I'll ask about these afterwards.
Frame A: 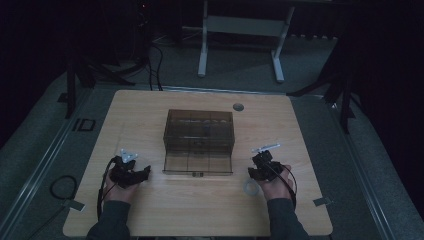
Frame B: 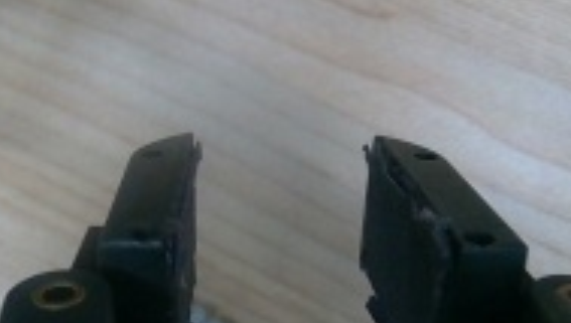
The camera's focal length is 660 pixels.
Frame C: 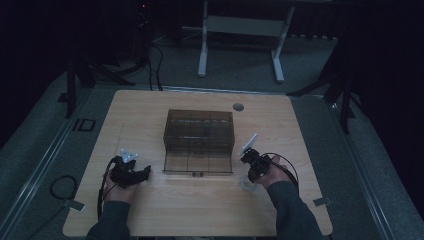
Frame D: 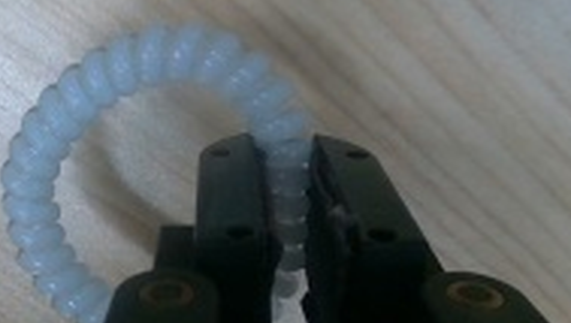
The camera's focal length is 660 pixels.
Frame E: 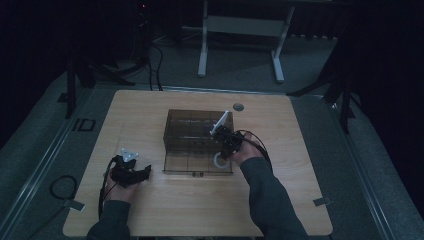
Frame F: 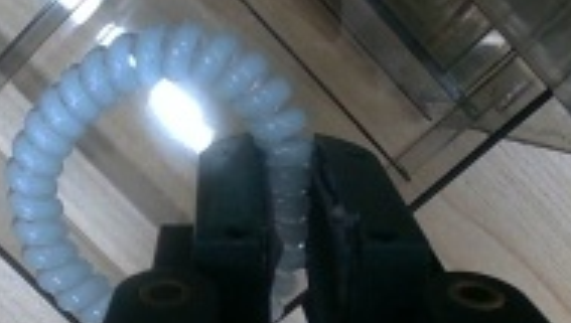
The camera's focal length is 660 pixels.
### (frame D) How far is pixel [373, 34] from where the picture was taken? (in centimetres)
12.8 cm.

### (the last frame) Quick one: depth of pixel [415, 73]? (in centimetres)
18.0 cm.

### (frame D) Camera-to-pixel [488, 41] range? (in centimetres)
13.1 cm.

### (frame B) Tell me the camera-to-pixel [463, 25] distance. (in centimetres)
16.8 cm.

